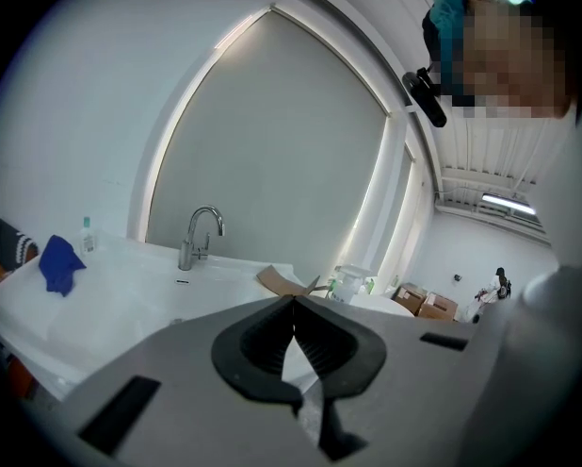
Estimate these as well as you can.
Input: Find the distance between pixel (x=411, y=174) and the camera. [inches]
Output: 71.2 inches
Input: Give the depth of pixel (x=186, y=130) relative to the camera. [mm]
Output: 492 millimetres
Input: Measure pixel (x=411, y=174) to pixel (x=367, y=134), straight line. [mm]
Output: 1432 millimetres
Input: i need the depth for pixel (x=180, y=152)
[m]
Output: 0.512 metres
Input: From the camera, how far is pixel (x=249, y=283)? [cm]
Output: 56.5 centimetres
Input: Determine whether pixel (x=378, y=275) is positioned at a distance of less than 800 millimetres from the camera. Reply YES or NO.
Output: NO
